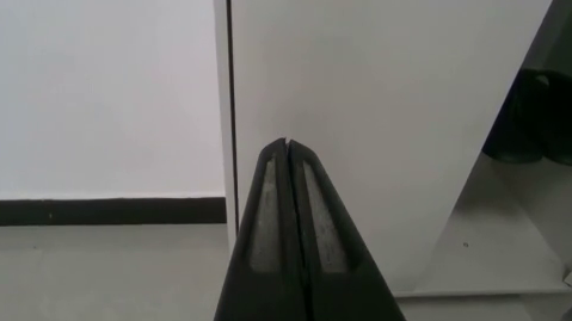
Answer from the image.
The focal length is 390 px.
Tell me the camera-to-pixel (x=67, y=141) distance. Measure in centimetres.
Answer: I'd say 63.3 cm.
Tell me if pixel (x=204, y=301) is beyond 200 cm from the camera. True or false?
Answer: False.
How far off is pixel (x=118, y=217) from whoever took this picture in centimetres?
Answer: Depth: 73.7 cm.
